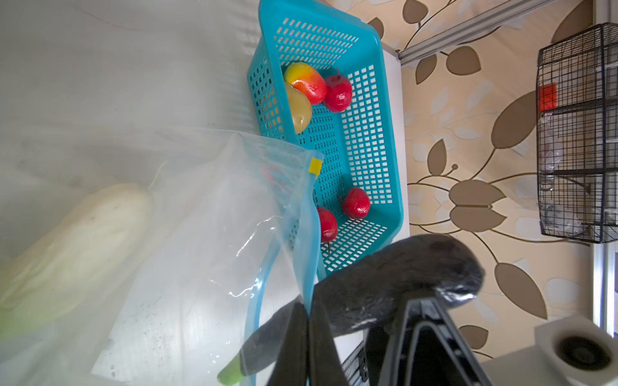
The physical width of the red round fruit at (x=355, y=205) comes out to 0.052 m.
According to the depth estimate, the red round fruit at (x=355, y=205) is 0.426 m from the camera.
